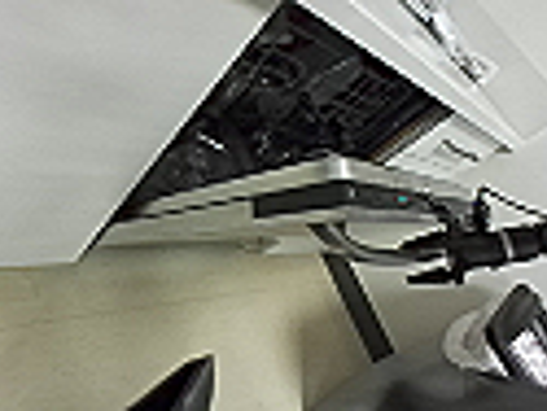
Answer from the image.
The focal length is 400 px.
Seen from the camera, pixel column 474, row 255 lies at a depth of 0.670 metres.
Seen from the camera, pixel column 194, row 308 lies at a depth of 1.184 metres.
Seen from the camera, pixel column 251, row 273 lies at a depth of 1.433 metres.
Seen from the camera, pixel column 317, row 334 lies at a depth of 1.473 metres.
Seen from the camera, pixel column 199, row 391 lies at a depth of 0.108 metres.
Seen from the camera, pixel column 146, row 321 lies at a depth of 1.058 metres.
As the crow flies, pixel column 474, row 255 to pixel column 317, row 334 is 0.912 metres.
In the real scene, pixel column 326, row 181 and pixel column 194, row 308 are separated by 0.845 metres, point to point.
